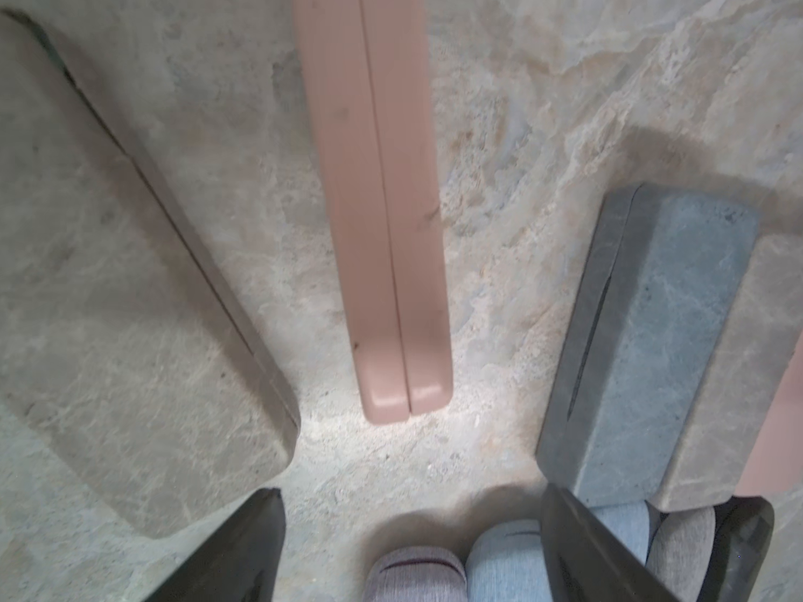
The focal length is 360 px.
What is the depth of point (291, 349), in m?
0.166
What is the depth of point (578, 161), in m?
0.177
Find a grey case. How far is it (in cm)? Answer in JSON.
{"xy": [674, 240], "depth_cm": 16.7}
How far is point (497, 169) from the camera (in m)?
0.167
